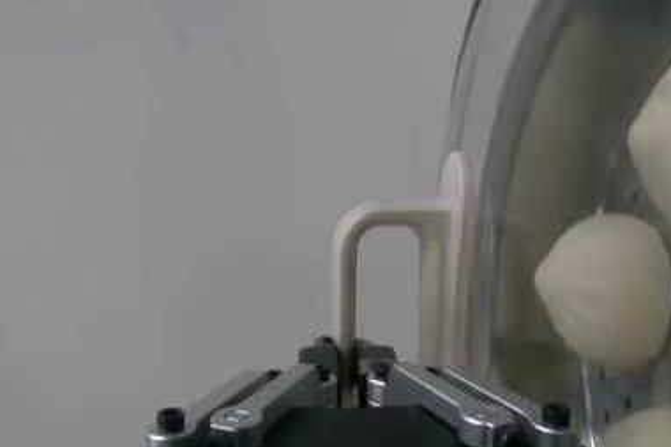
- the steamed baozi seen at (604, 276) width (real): 6.1cm
